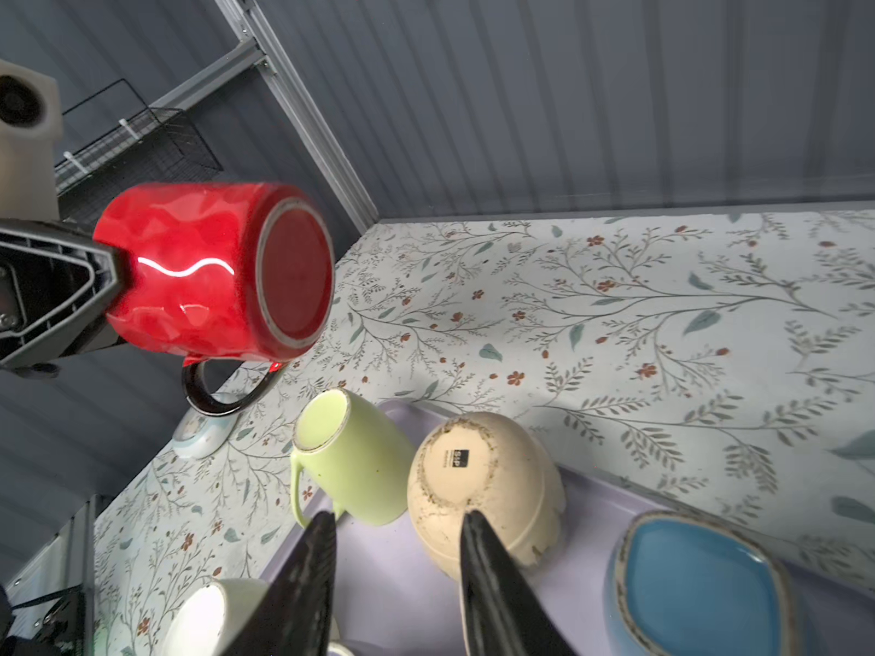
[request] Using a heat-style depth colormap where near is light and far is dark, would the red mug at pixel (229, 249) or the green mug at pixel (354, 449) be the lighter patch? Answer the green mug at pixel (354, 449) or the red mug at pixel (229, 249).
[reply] The red mug.
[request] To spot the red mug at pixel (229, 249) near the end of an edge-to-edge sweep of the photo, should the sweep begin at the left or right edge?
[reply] Right.
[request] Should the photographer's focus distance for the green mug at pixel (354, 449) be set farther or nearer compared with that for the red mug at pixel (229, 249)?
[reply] Farther.
